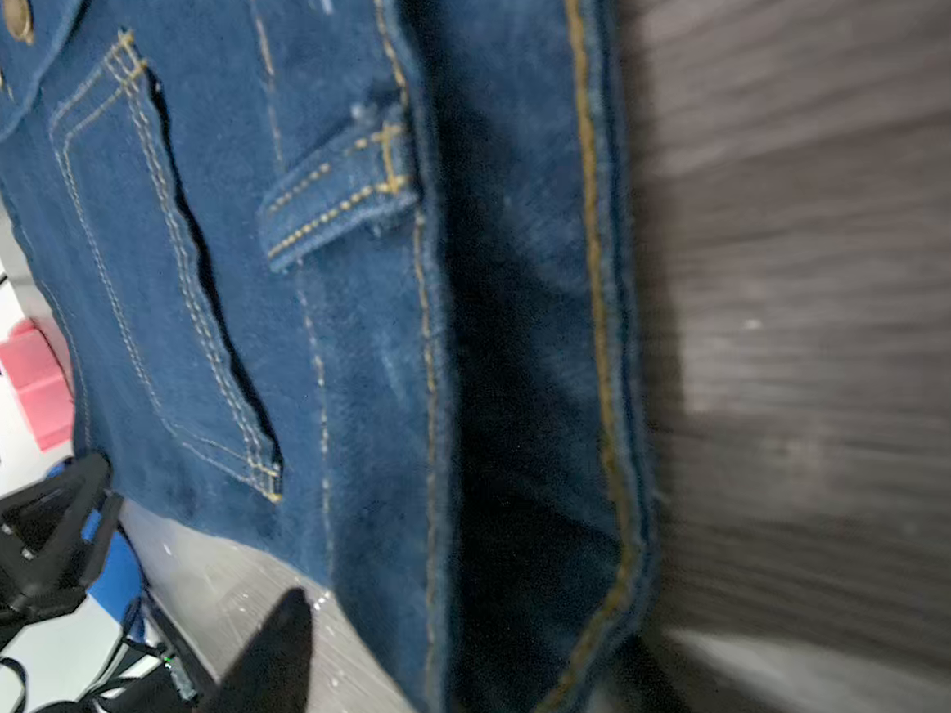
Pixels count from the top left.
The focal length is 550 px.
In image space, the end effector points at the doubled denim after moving up.
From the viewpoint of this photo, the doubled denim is 8 centimetres away.
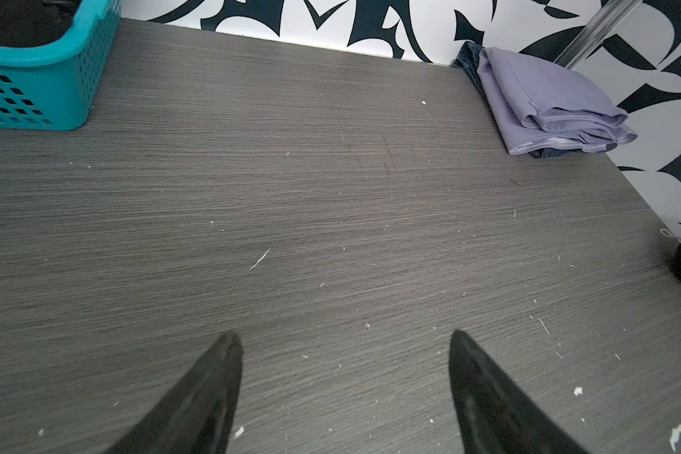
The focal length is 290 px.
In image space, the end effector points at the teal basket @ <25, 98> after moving up.
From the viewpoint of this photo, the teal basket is 23 centimetres away.
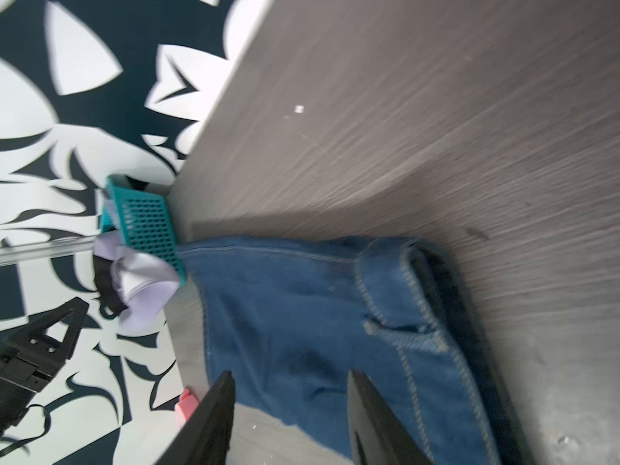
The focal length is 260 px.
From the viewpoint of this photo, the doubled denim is 25 centimetres away.
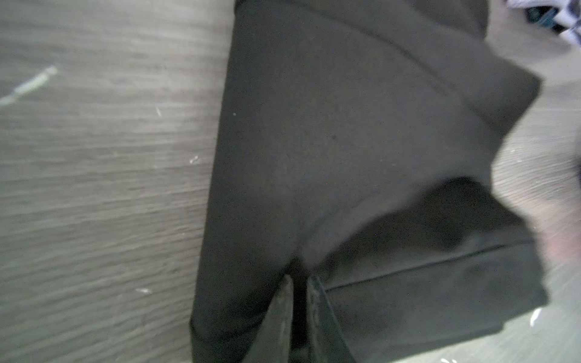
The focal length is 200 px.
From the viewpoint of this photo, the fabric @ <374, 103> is 11 centimetres away.
